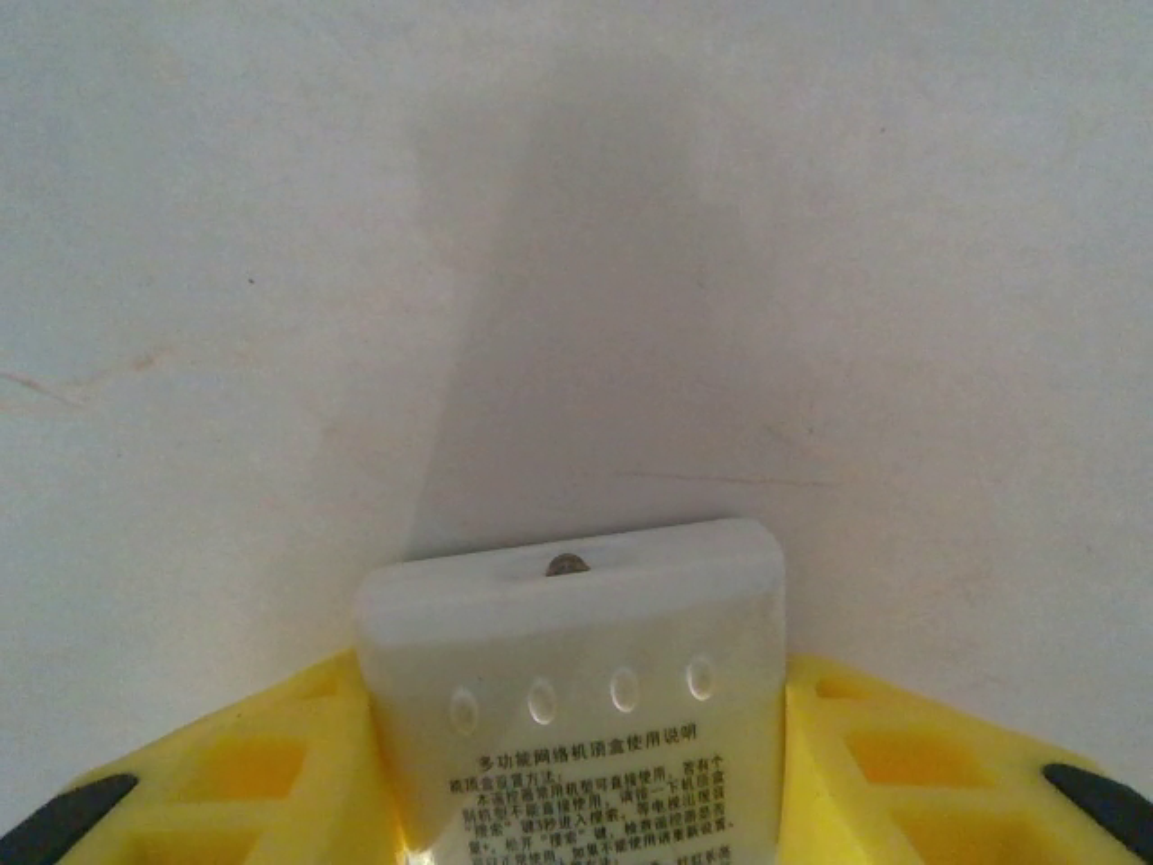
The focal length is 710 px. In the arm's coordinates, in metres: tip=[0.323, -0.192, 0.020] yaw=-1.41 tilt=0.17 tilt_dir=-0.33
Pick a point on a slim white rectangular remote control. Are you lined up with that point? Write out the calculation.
Slim white rectangular remote control: pixel (579, 694)
Spot straight below the gripper: (589, 695)
Error right in the image ≈ -0.002 m
Error up in the image ≈ 0.011 m
Image right, in the arm's axes = (cos(yaw), sin(yaw)) = (cos(-1.41), sin(-1.41)) = (0.160, -0.987)
Image up, in the arm's axes = (-sin(yaw), cos(yaw)) = (0.987, 0.160)
Move = error right × image right + error up × image up = -0.002 × (0.160, -0.987) + 0.011 × (0.987, 0.160) = (0.011, 0.004) m
New position = tip + move = (0.323, -0.192) + (0.011, 0.004) = (0.334, -0.188) m
Length of the move = √(0.011² + 0.004²) = 0.012 m
Lined up (within 0.02 m)? 0.012 < 0.02, so yes
